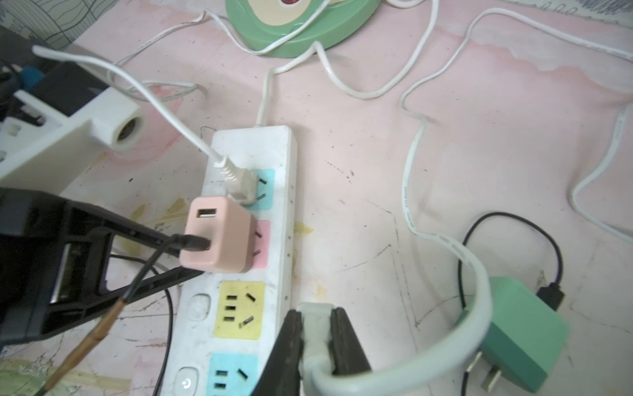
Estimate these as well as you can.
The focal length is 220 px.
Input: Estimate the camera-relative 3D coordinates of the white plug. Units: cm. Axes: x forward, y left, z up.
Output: (16.7, 5.4, 1.2)
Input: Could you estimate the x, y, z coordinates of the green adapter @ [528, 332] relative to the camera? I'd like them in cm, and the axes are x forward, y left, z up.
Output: (13.1, -12.8, -7.5)
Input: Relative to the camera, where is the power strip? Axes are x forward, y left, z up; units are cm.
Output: (16.0, 5.7, -7.6)
